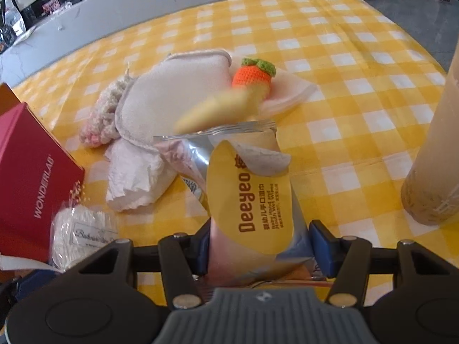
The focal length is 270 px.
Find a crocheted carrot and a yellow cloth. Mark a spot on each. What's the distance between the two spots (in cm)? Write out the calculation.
Crocheted carrot: pixel (255, 71), depth: about 25.7 cm
Yellow cloth: pixel (353, 141), depth: about 24.4 cm
Difference across the image: about 11.9 cm
Depth difference = 25.7 - 24.4 = 1.3 cm
Straight-line distance = sqrt(difference across the image^2 + depth difference^2) = sqrt(11.9^2 + 1.3^2) = 12.0 cm
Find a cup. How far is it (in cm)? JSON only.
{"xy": [457, 154], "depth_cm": 12.4}
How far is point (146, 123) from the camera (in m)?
0.22
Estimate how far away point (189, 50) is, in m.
0.36
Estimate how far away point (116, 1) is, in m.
1.20
